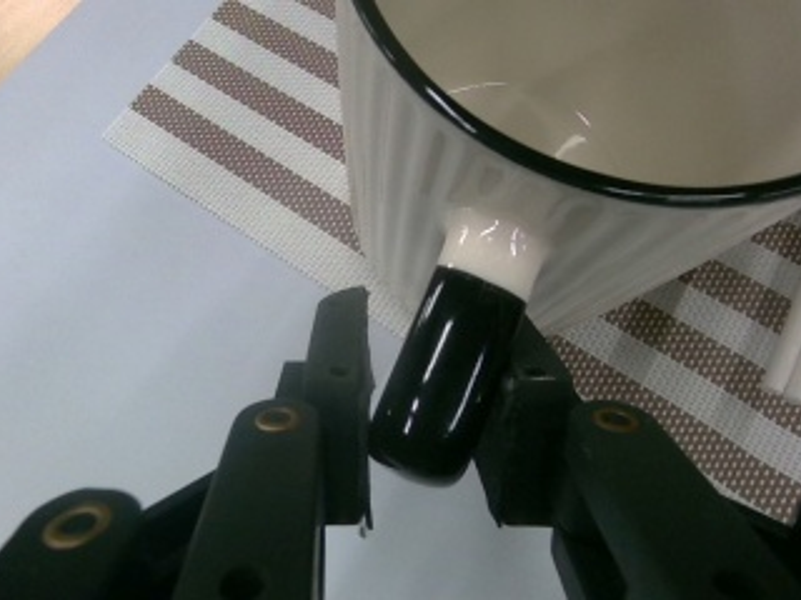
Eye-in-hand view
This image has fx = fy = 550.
From end to end, how long is the black handle? Tell me briefly.
I make the black handle about 25 mm.

which of the black handle and the mug does the camera see from farther away
Tell me briefly.
The mug, I'd say.

How wide is the black handle where the fingers would close on it? Tell me briefly.
12 mm or so.

Any idea how far the mug at 531,121 is from the striped placemat at 229,126? Tell me briefly.
Roughly 100 mm in a straight line.

